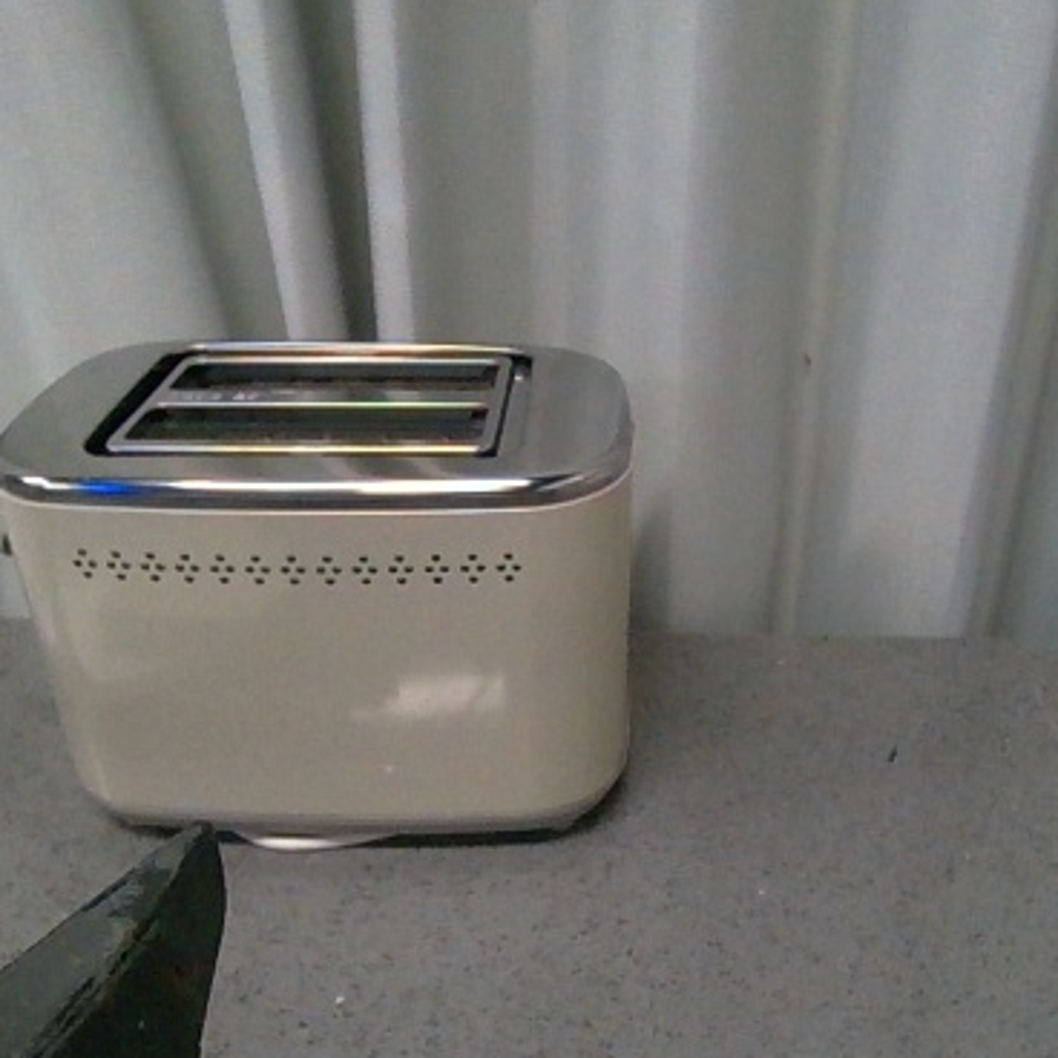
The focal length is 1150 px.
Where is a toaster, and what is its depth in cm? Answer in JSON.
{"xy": [329, 570], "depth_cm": 43.1}
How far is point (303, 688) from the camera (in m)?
0.460
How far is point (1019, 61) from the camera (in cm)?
50.2
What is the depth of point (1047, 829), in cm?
51.9
